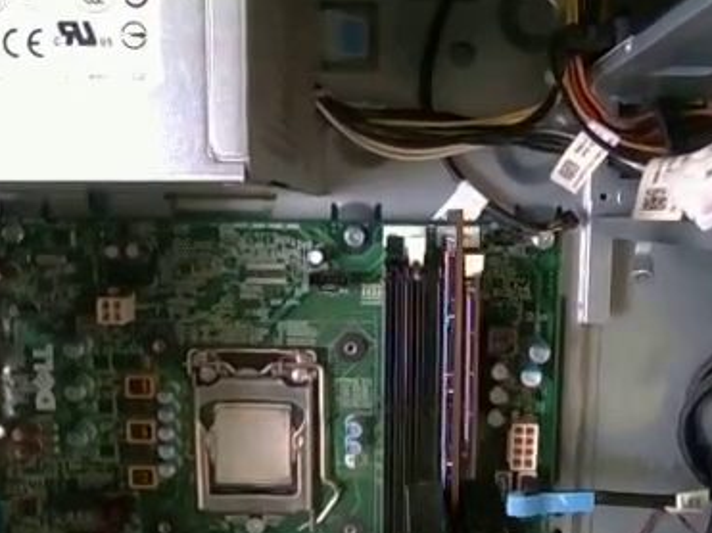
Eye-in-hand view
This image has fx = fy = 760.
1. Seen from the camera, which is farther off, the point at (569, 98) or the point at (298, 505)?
The point at (298, 505)
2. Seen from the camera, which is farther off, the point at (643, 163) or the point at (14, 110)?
The point at (643, 163)
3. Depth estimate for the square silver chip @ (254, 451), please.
29.7 centimeters
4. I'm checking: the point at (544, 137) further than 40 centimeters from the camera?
No
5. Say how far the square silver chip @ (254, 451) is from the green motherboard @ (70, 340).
8.5 centimeters
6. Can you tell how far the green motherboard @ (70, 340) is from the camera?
30.2 centimeters
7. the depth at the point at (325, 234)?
29.5 centimeters
